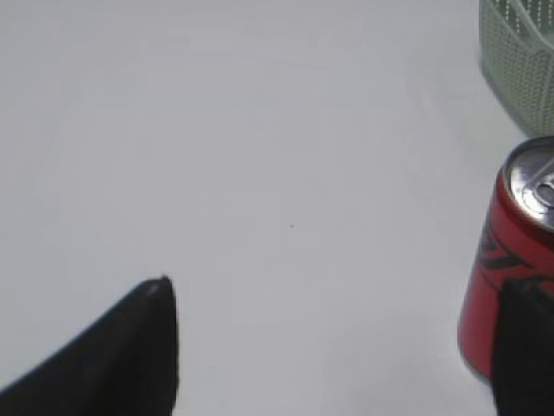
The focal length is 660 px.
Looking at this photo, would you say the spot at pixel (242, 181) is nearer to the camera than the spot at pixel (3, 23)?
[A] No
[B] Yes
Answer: B
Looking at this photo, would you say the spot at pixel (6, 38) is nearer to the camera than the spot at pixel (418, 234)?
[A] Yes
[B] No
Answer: B
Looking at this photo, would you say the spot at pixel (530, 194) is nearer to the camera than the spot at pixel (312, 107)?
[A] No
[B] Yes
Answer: B
